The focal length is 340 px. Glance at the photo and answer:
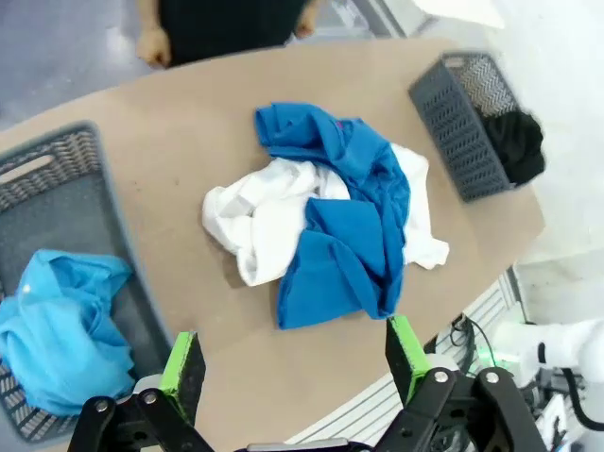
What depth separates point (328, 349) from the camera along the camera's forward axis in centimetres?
48.5

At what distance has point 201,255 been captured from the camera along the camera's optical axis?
0.450 meters

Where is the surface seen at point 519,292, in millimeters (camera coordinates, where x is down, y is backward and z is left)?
(431, -1865, -1402)

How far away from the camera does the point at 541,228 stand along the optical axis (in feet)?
2.494

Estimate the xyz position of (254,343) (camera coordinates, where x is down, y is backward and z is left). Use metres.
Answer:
(0.163, -0.450, 0.065)

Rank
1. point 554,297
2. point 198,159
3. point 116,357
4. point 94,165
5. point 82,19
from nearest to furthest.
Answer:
point 116,357 < point 94,165 < point 198,159 < point 82,19 < point 554,297

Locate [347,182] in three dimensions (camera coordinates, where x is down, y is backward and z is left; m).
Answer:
(-0.061, -0.474, -0.064)

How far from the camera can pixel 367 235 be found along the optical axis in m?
0.460

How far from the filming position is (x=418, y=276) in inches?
22.46

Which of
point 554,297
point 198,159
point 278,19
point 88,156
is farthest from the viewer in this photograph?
point 554,297

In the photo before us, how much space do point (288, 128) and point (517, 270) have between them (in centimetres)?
199.0

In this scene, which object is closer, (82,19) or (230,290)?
(230,290)

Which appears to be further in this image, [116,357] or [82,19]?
[82,19]

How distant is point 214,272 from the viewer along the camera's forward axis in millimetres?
451

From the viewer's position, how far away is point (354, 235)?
0.454 m

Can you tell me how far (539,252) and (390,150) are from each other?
1.797m

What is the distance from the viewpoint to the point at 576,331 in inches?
22.71

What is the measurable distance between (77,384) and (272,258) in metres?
0.267

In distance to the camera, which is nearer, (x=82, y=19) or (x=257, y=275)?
(x=257, y=275)

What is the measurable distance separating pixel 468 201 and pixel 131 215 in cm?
61.0

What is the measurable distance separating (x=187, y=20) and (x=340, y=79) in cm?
33.0

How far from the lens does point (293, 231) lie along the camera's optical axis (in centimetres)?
43.4

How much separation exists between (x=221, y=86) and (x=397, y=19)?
205.9 centimetres
